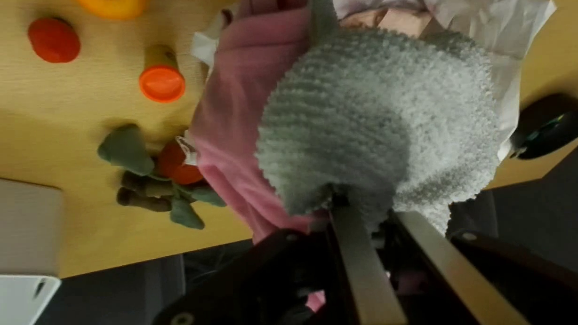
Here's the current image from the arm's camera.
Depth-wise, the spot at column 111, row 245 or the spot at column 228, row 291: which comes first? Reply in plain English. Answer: Between the spot at column 111, row 245 and the spot at column 228, row 291, the lens is nearest to the spot at column 228, row 291.
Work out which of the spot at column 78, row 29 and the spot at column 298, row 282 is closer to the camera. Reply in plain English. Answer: For the spot at column 78, row 29 versus the spot at column 298, row 282, closer to the camera is the spot at column 298, row 282.
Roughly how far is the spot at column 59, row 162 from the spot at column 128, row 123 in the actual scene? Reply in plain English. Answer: The Euclidean distance from the spot at column 59, row 162 to the spot at column 128, row 123 measures 13 centimeters.
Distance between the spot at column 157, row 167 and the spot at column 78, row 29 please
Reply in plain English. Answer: Measured point to point, the spot at column 157, row 167 and the spot at column 78, row 29 are 22 centimeters apart.
